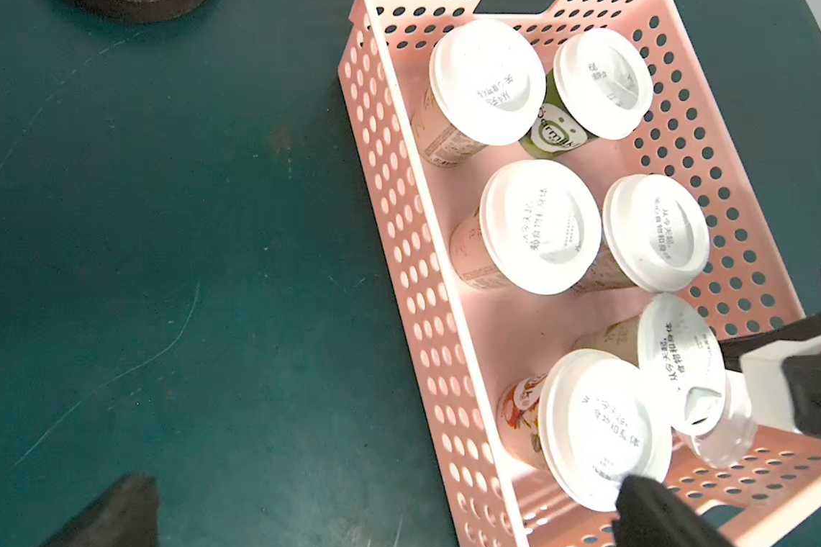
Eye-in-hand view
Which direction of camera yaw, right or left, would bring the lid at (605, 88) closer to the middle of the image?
Right.

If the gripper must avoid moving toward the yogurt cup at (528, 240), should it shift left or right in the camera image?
Left.

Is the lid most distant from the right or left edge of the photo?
Left.

